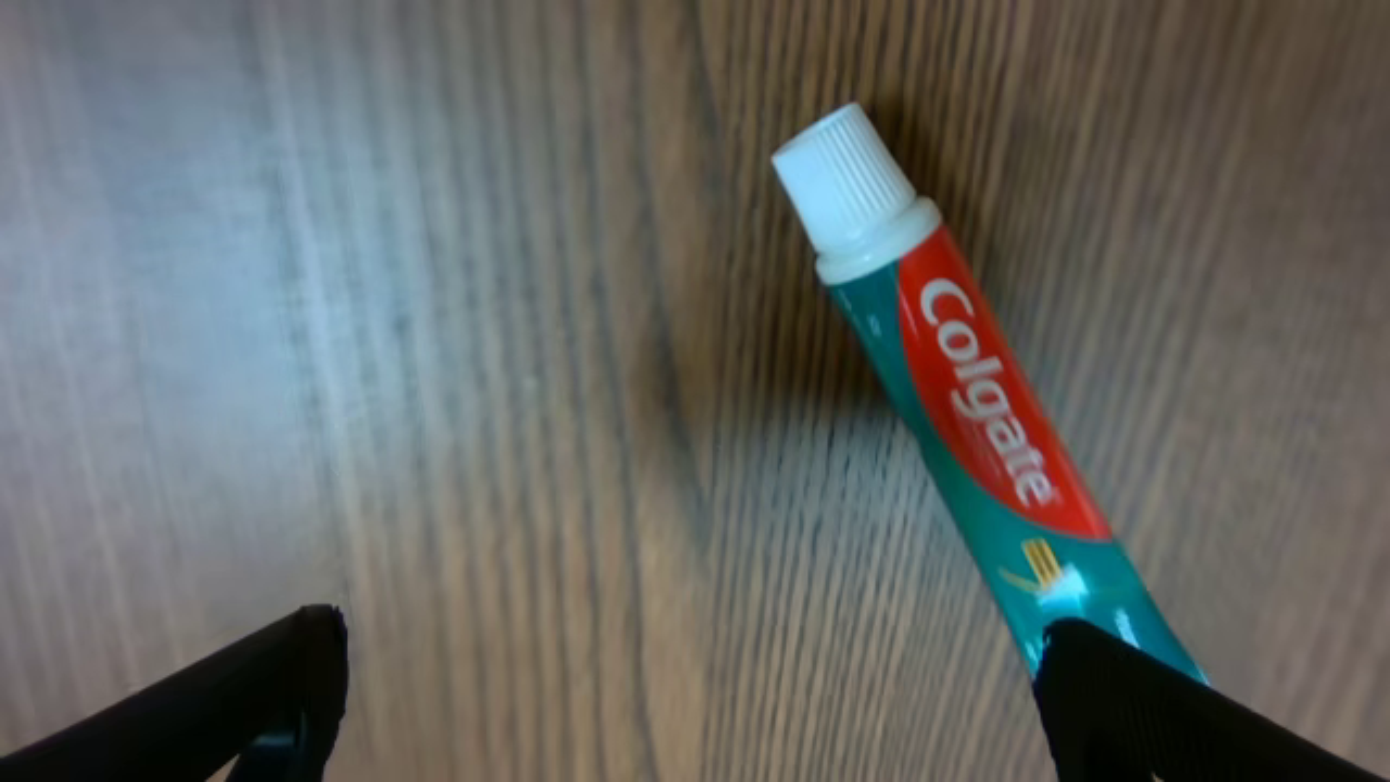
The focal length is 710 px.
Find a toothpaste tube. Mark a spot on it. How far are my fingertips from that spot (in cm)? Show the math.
Where the fingertips would meet: at (689, 642), depth ~ 9.5 cm
Toothpaste tube: at (1058, 574), depth ~ 13.0 cm
Forward = object depth - fingertip depth = 13.0 - 9.5 = 3.5 cm
Right of the fingertips ~ 6.8 cm
Down from the fingertips ~ 0.0 cm
Straight-line distance = sqrt(forward**2 + right**2 + down**2) = sqrt(3.5**2 + 6.8**2 + 0.0**2) = 7.6 cm
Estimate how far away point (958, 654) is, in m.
0.157
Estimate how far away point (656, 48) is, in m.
0.121
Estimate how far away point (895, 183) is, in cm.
11.0
